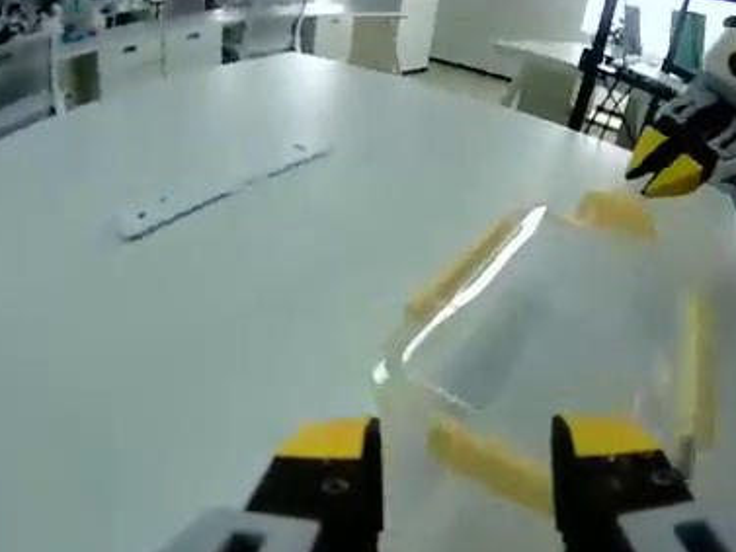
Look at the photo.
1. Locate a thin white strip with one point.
column 221, row 186
